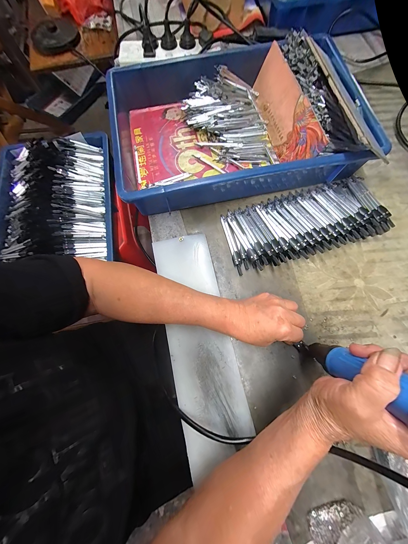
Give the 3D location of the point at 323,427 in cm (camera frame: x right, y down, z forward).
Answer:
(10.7, 13.9, 17.6)

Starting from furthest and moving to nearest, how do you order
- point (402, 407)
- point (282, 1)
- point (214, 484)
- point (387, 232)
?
point (282, 1) > point (387, 232) > point (214, 484) > point (402, 407)

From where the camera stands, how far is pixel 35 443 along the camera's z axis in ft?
0.534

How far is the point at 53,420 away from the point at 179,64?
0.567 meters

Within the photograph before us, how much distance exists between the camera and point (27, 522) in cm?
13.6

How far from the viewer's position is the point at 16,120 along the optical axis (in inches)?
32.17

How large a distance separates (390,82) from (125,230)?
27.45 inches

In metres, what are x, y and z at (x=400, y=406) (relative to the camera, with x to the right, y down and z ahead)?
(0.139, 0.095, 0.138)

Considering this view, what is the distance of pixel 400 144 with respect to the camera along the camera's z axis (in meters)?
0.385

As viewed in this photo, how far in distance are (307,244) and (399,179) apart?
0.815ft

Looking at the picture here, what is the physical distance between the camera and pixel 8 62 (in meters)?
1.038

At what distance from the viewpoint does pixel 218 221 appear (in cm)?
35.3

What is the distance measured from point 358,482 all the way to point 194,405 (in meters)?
0.229

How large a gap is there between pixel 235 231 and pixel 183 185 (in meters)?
0.115

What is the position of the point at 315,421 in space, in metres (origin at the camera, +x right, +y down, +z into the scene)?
(0.103, 0.139, 0.182)

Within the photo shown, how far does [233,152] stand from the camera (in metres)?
0.376

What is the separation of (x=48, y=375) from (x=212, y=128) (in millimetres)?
456

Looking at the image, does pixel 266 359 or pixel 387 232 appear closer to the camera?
pixel 266 359

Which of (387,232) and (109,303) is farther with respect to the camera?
(387,232)

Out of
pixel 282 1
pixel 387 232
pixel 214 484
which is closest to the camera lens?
pixel 214 484

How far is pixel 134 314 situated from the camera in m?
0.253

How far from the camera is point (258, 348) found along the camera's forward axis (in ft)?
0.978

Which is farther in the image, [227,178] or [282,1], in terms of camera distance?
[282,1]
